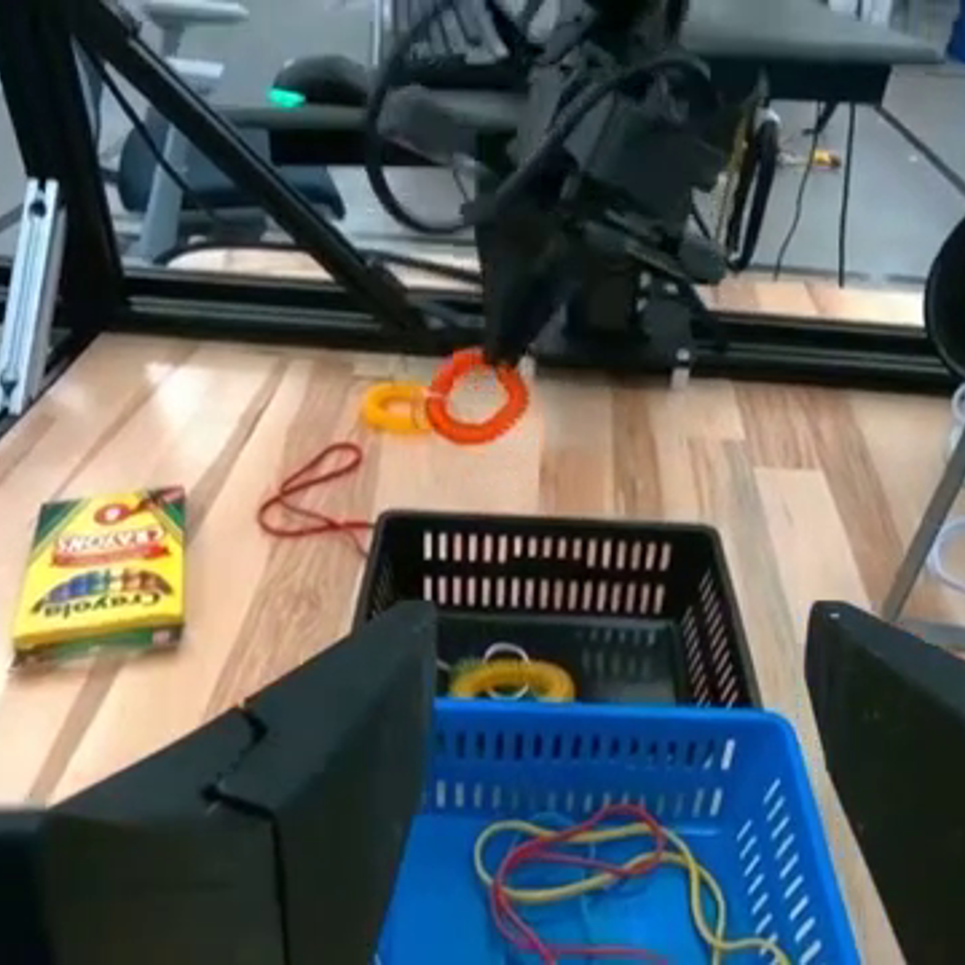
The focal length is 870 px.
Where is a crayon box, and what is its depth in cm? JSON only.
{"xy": [100, 588], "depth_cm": 40.7}
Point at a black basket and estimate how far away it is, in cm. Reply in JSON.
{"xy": [596, 591], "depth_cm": 41.5}
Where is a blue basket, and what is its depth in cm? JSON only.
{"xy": [534, 762], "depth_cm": 32.3}
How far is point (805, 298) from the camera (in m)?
0.72
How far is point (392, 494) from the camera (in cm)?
49.4
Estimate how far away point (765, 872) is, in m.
0.30
